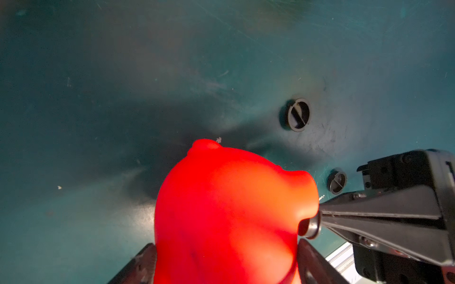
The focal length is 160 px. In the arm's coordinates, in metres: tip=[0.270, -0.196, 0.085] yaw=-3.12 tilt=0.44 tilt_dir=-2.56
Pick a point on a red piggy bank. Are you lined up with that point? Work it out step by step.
Red piggy bank: at (233, 205)
Going straight down, the gripper lands at: (225, 236)
Offset right in the picture: about 0.002 m
Offset up in the picture: about 0.022 m
Picture right, in the arm's axes = (cos(yaw), sin(yaw)) = (cos(-3.12), sin(-3.12)) = (-1.000, -0.022)
Picture up, in the arm's axes = (-sin(yaw), cos(yaw)) = (0.022, -1.000)
Move = offset right * picture right + offset up * picture up = 0.002 * (-1.000, -0.022) + 0.022 * (0.022, -1.000) = (-0.002, -0.022) m
Target = tip + move = (0.270, -0.196) + (-0.002, -0.022) = (0.268, -0.218) m
Length of the move = sqrt((-0.002)^2 + (-0.022)^2) = 0.022 m
Lined up (within 0.02 m)? 0.022 >= 0.02, so no
